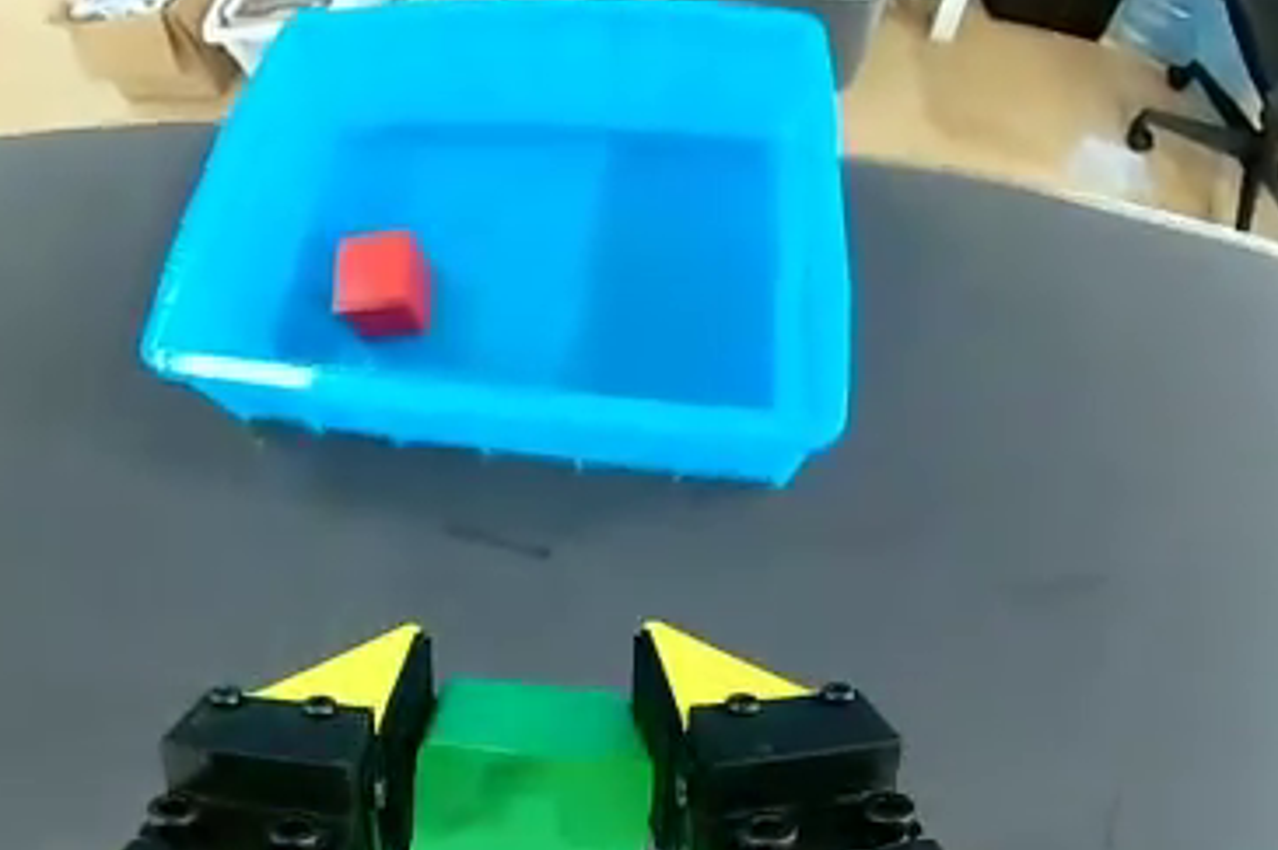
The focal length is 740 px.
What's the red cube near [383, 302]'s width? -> 1.4 inches.
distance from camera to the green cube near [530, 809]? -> 3.4 inches.
